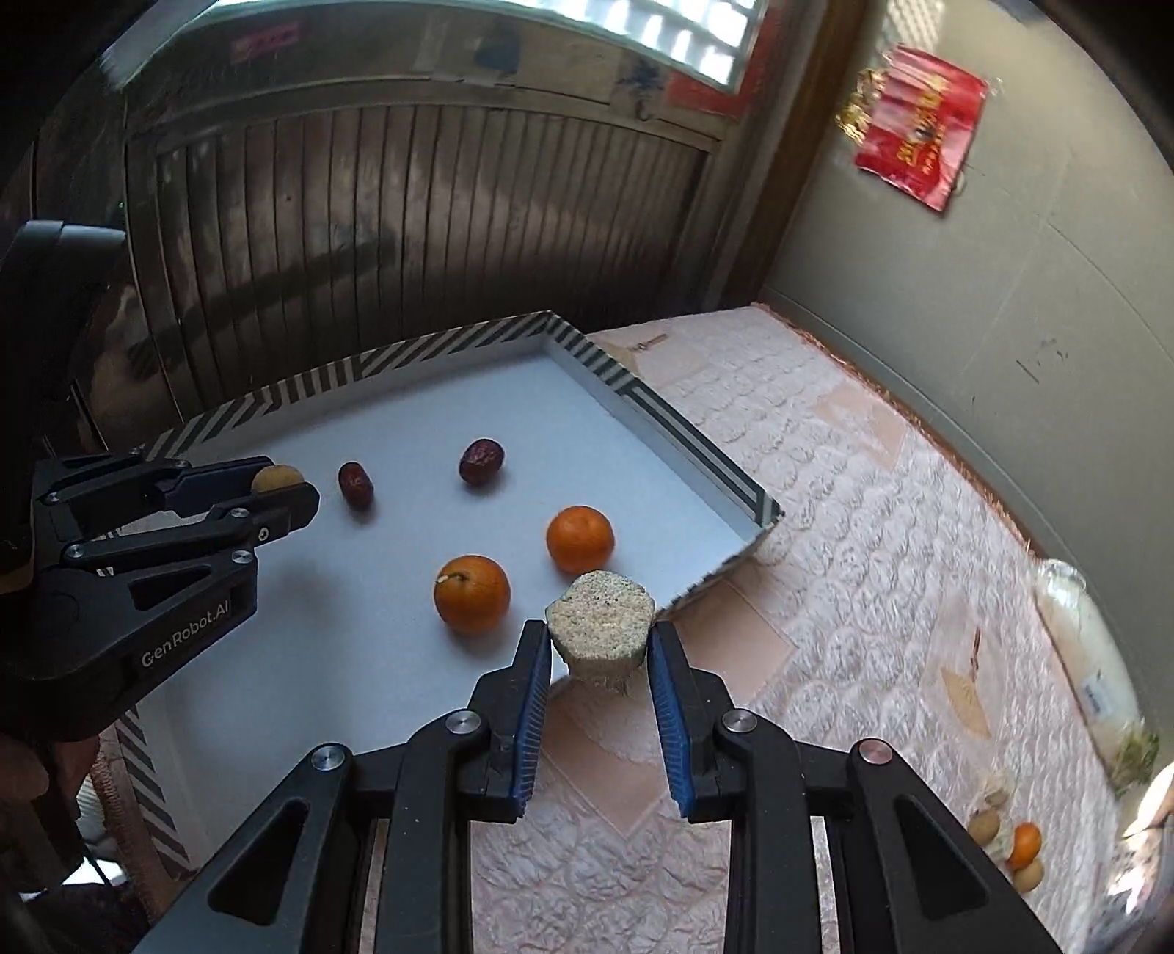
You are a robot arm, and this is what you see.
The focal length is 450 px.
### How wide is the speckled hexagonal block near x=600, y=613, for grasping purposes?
~2.9 cm

